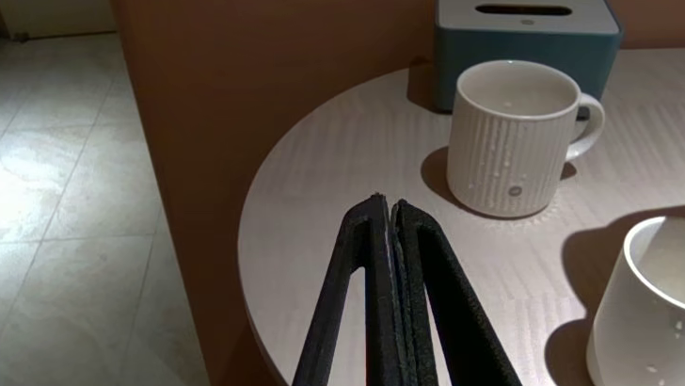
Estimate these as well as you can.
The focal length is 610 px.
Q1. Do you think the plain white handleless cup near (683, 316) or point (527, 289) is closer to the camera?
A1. plain white handleless cup near (683, 316)

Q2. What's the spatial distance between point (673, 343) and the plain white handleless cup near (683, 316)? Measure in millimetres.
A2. 18

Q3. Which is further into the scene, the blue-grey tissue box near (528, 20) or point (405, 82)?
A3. point (405, 82)

